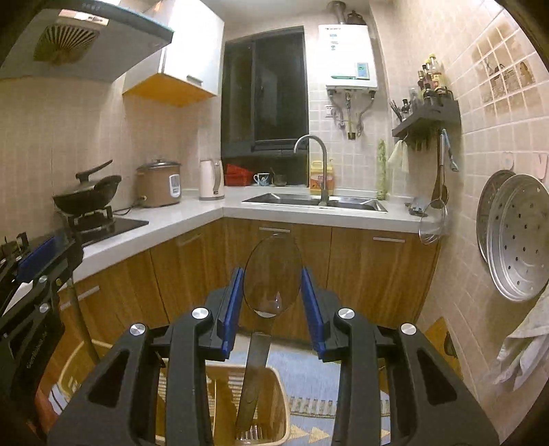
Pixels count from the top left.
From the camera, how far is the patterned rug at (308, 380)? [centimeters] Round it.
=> about 24 cm
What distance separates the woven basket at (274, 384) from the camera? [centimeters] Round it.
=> about 13 cm
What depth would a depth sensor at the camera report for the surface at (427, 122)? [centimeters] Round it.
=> about 59 cm
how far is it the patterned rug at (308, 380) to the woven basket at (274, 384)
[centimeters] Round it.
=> about 17 cm
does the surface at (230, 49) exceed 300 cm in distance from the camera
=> no
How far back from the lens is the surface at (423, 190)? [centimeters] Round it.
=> about 92 cm
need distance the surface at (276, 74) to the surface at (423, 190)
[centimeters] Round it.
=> about 130 cm
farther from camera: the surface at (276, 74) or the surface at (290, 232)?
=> the surface at (276, 74)
